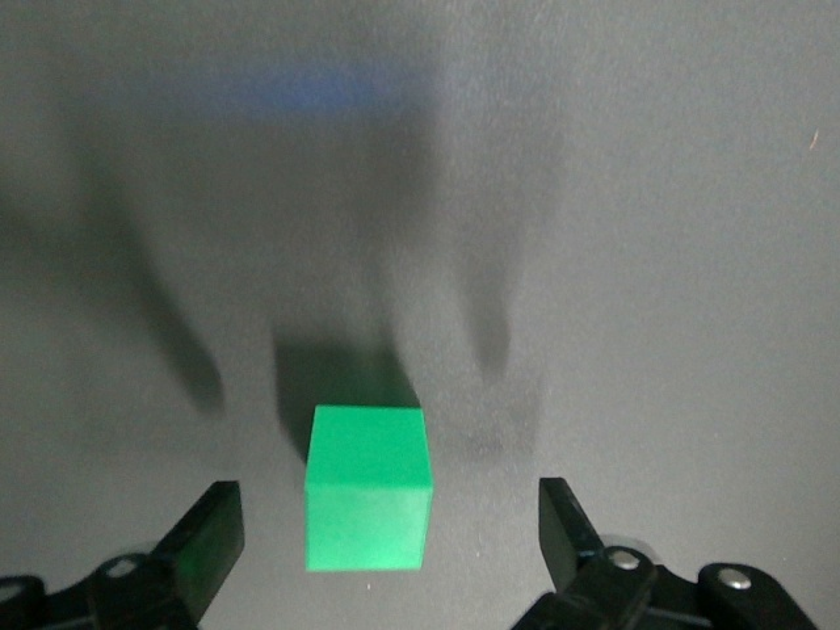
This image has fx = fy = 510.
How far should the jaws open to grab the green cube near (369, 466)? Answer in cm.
3 cm
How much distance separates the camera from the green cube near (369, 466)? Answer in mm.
140 mm
